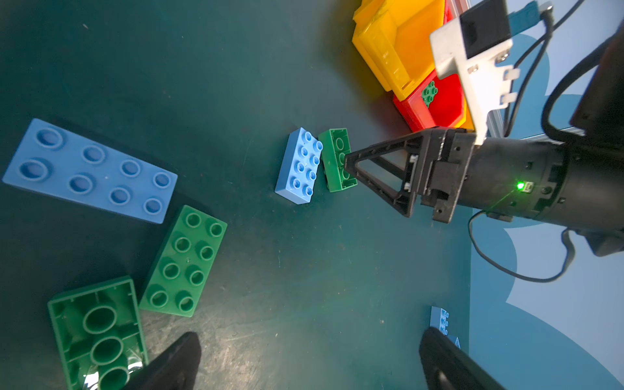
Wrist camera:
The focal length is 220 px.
If you cropped rows off the top of the photo one at a time, which of the green brick at pixel (185,259) or the blue brick at pixel (61,165) would disappear first?
the blue brick
With depth measured from the camera, does `depth(the green brick at pixel (185,259)) < depth(the light blue lego at pixel (302,156))` hold?
yes
If I put my fingers on the right side of the green brick at pixel (185,259), from the camera's view, are they between the green brick at pixel (185,259) and the blue brick at pixel (61,165)?
no
Suppose a gust pushed the green brick at pixel (185,259) leftward in the camera's view. Would that bring it nearer to the blue brick at pixel (61,165) side to side?
yes
Counting pixel rows from the top of the image, which of the green brick at pixel (185,259) or the blue brick at pixel (61,165) has the lower row index?
the blue brick
Suppose the green brick at pixel (185,259) were placed in the light blue lego at pixel (302,156)'s spot. Would it appear larger in the camera image than it does now?
no
